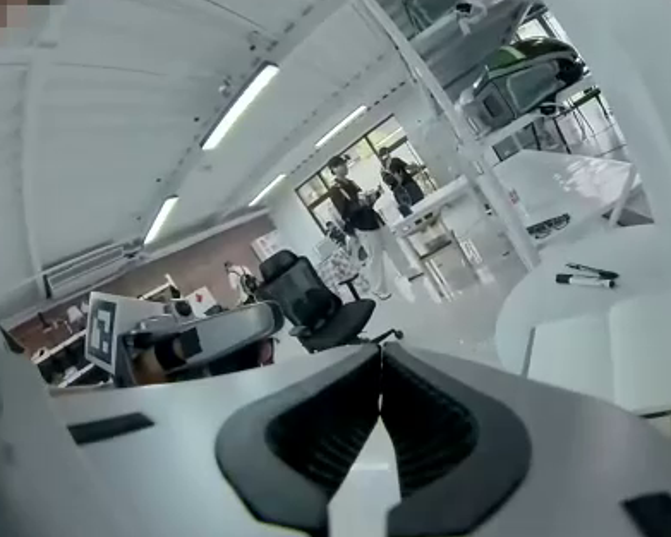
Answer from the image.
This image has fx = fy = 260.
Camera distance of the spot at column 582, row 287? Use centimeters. about 41.1 cm
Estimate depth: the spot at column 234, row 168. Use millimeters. about 4259 mm
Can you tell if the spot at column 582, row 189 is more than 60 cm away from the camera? yes
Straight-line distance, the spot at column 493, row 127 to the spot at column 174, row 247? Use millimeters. about 5226 mm
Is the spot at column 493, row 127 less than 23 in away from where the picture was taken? no
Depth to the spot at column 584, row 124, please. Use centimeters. about 207.9 cm
